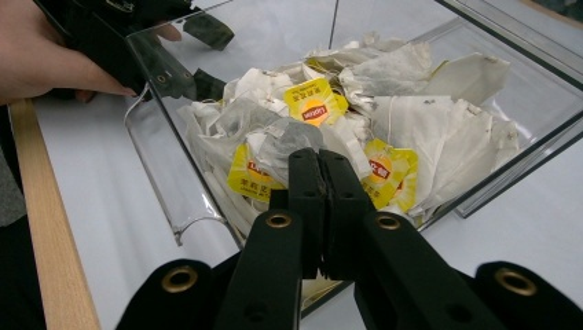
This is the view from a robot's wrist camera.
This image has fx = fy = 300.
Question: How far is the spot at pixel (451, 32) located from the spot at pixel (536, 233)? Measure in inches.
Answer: approx 8.5 in

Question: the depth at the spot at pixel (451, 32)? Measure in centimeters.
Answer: Its depth is about 31.0 cm.

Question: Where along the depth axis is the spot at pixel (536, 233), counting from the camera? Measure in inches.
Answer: It's 7.8 in away.

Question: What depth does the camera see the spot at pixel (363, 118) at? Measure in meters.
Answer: Around 0.177 m.

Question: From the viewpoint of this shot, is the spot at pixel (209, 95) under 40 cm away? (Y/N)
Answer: Y

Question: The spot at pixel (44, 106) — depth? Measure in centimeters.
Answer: I'd say 24.8 cm.

